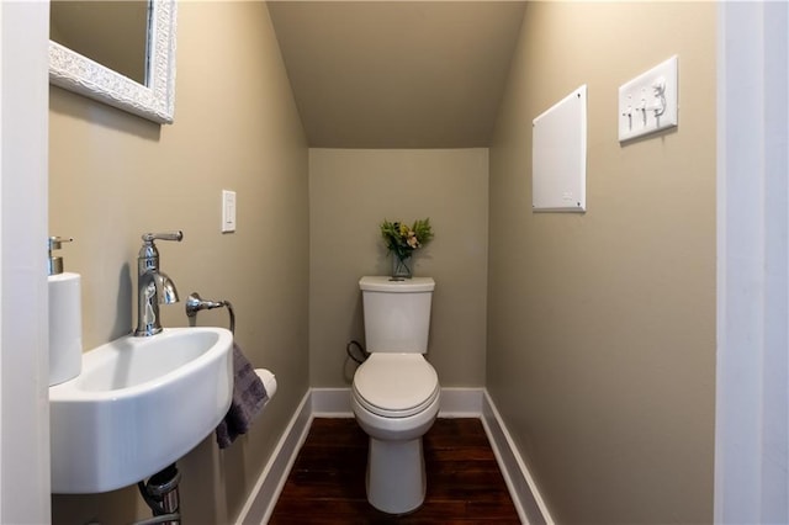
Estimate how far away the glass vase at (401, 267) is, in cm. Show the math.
Edge pixels: (398, 254), (398, 281)
Physical size ≈ 14.6 cm
Size in pixels = 281 - 254 = 27 px
Focal length ≈ 400 px
Distance = focal length · physical size / size in pixels = 400 · 14.6 / 27 = 216.3 cm
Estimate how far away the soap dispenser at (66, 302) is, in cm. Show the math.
Edge pixels: (64, 238), (64, 382)
Physical size ≈ 21.2 cm
Size in pixels = 382 - 238 = 144 px
Distance = focal length · physical size / size in pixels = 400 · 21.2 / 144 = 58.9 cm
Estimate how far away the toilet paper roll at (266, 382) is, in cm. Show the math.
Edge pixels: (256, 368), (271, 398)
Physical size ≈ 10.0 cm
Size in pixels = √((271 - 256)² + (398 - 368)²) = 34 px
Distance = focal length · physical size / size in pixels = 400 · 10.0 / 34 = 117.6 cm
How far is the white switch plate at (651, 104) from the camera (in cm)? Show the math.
Edge pixels: (676, 56), (620, 142)
Physical size ≈ 19.3 cm
Size in pixels = √((676 - 620)² + (142 - 56)²) = 103 px
Distance = focal length · physical size / size in pixels = 400 · 19.3 / 103 = 75.0 cm
